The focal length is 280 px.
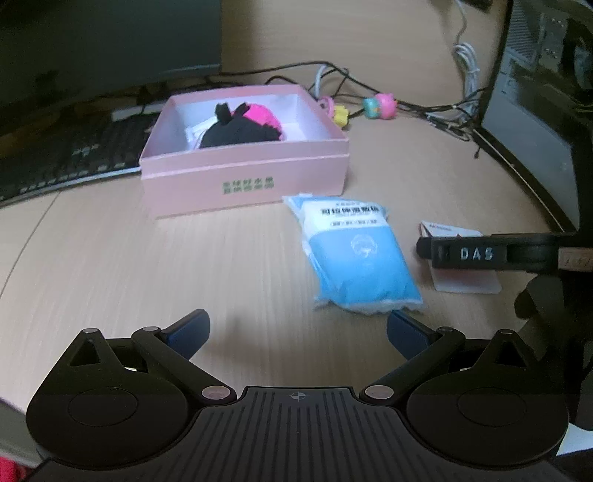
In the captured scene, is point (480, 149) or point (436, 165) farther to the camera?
point (480, 149)

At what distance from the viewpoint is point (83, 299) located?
189 mm

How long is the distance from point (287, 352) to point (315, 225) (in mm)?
93

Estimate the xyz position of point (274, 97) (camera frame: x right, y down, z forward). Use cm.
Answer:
(-3.3, -22.0, 37.2)

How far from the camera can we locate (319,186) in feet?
0.915

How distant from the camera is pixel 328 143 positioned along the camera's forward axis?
246 millimetres

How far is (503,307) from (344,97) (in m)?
0.471

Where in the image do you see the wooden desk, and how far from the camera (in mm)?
(222,260), 230 mm

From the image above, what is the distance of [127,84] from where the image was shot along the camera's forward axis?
1.061 ft

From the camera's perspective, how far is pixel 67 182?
27.9 centimetres

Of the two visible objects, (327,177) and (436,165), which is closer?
(327,177)

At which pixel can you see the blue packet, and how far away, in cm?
(360, 256), 18.7 cm

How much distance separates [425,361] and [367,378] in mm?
111

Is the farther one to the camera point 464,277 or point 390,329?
point 464,277

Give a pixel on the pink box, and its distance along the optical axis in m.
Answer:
(245, 178), 0.249 m

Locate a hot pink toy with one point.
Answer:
(261,115)

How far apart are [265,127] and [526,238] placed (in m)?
0.244

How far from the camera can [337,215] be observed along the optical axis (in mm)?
210

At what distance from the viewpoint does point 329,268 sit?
0.188 meters

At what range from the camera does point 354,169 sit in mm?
338

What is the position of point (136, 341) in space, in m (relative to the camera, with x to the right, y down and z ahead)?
(-0.056, 0.033, 0.082)
